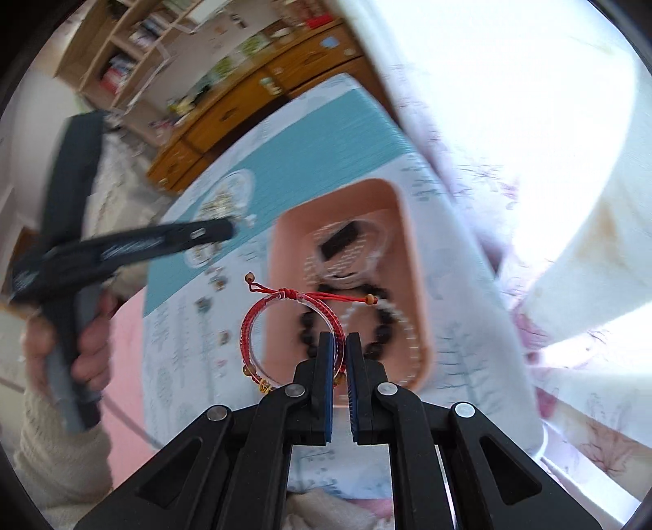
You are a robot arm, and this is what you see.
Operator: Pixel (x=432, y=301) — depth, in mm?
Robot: Approximately 194 millimetres.
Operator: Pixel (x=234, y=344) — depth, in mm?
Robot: Approximately 290 millimetres.
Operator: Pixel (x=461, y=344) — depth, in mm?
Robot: Approximately 171 millimetres.
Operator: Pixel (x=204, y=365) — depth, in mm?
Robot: Approximately 310 millimetres.
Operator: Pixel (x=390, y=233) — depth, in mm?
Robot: Approximately 228 millimetres.
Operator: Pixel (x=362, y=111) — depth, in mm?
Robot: Approximately 319 millimetres.
